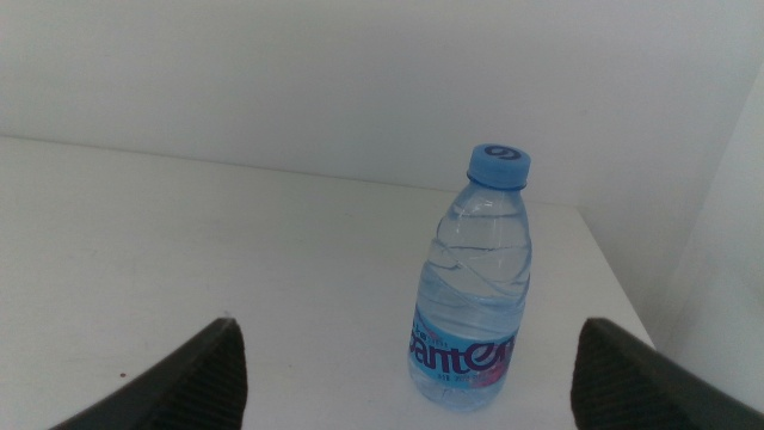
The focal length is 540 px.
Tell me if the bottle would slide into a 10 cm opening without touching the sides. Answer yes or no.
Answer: yes
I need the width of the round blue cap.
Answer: Looks like 3.1 cm.
